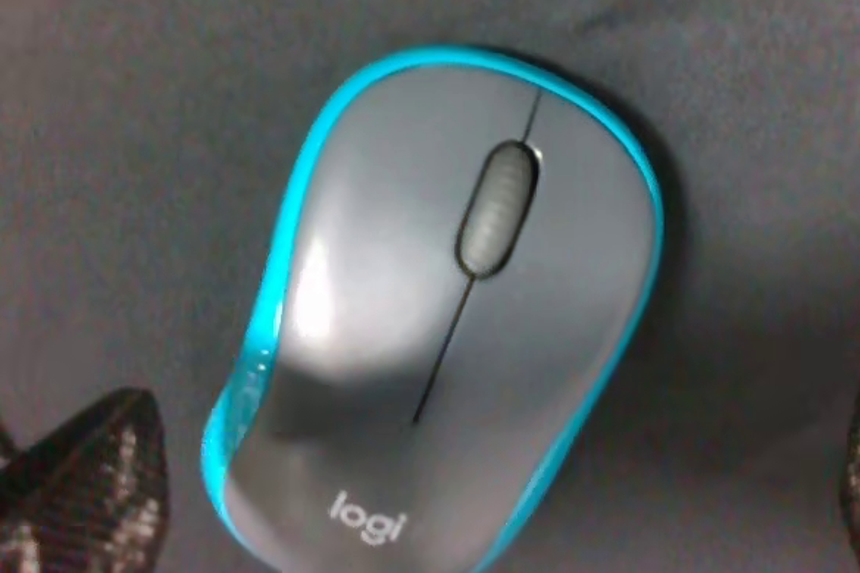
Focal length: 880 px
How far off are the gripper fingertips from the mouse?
0.027 m

